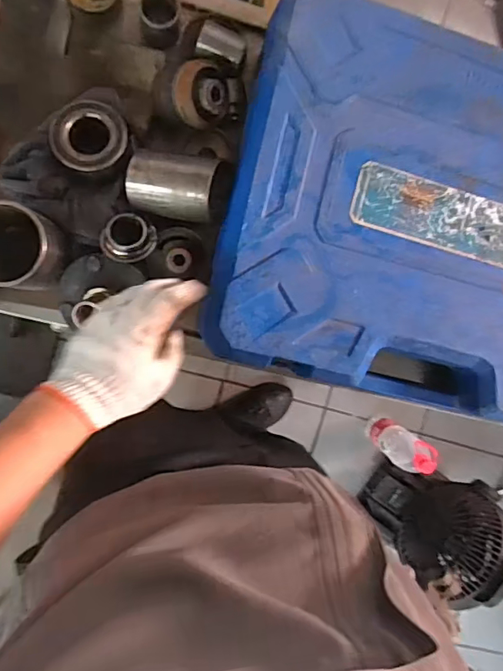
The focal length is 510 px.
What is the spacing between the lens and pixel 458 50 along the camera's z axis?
22.48 inches

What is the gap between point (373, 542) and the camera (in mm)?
337

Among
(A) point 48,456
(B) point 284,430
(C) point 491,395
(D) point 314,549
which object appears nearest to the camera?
(D) point 314,549

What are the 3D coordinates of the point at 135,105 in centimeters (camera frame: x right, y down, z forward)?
(-14.2, -28.1, 62.6)

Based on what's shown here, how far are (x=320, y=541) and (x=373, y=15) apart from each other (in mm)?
532

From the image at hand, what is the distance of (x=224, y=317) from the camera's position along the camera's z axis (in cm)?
52.7

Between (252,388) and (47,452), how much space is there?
1.023 m

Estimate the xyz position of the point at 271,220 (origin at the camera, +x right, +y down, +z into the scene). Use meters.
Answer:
(0.021, -0.121, 0.537)

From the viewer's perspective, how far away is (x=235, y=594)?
0.913 ft

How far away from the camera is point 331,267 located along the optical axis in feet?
1.805

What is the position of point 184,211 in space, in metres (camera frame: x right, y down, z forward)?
(-0.073, -0.134, 0.554)

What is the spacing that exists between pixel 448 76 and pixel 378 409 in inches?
40.96

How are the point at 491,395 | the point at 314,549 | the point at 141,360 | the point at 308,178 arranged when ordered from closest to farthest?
the point at 314,549, the point at 141,360, the point at 308,178, the point at 491,395

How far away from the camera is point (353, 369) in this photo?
0.558 metres

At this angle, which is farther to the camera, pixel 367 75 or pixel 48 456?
pixel 367 75

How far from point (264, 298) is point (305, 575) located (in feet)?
0.968

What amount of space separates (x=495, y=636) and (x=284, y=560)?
197.8 cm

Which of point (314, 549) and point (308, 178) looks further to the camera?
point (308, 178)

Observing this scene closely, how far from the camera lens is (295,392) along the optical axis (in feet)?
4.809

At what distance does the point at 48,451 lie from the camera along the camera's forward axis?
391 millimetres

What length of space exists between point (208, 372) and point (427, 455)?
1.985ft

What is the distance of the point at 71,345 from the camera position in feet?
1.500
